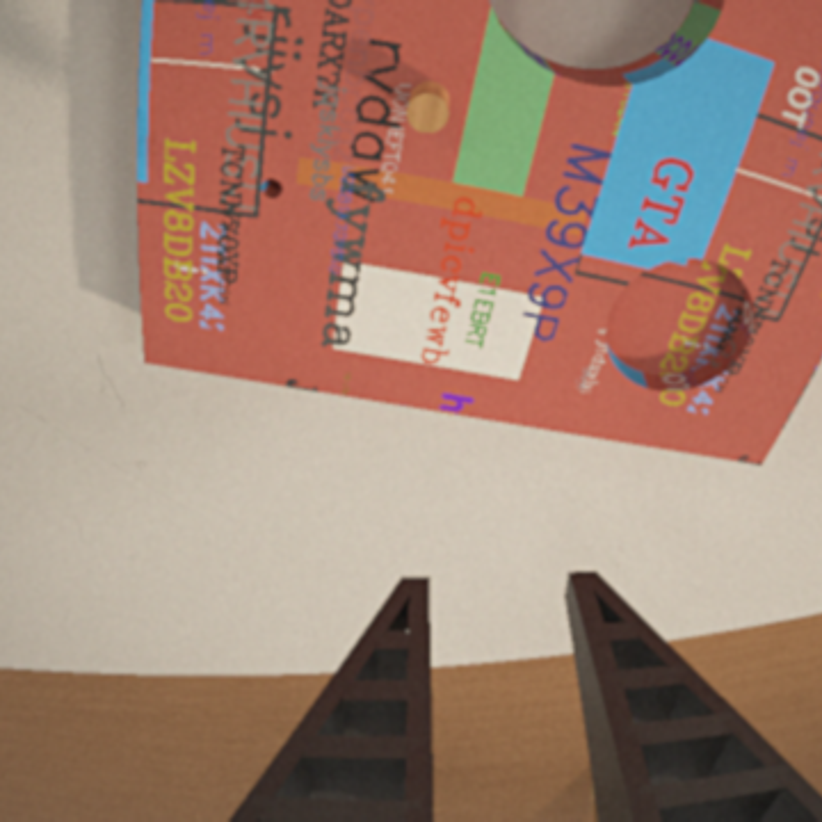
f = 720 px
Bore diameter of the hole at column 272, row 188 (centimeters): 0.4
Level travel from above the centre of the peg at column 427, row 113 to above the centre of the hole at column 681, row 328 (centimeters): 7.0
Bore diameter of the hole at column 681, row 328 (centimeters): 3.3
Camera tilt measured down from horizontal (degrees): 52
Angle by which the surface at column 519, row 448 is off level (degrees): 0
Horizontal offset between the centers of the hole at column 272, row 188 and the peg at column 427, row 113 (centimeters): 3.4
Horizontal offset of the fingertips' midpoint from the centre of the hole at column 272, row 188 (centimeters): 5.6
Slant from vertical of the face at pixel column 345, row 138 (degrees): 90
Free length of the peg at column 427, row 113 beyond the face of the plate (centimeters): 1.0
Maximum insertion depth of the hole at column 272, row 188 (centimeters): 0.5
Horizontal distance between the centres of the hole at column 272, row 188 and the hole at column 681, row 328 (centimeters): 8.8
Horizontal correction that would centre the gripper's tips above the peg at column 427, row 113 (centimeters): 5.5
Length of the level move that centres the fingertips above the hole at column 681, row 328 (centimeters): 4.2
